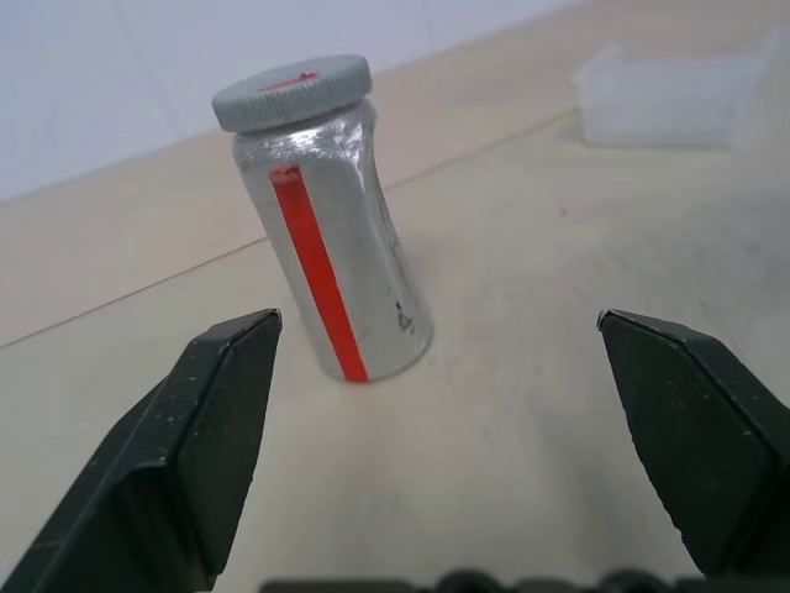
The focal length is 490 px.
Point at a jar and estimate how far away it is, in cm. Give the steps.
Position in the image: (333, 246)
Opposite edges: (284, 65), (383, 379)
Size in the image = sqrt((383 - 284)^2 + (379 - 65)^2) = 329 px
True size: about 12.3 cm
Distance = focal length * true size / size in the image = 490 * 12.3 / 329 = 18.3 cm
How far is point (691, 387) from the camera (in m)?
0.073
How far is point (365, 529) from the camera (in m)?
0.143
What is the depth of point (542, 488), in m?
0.140
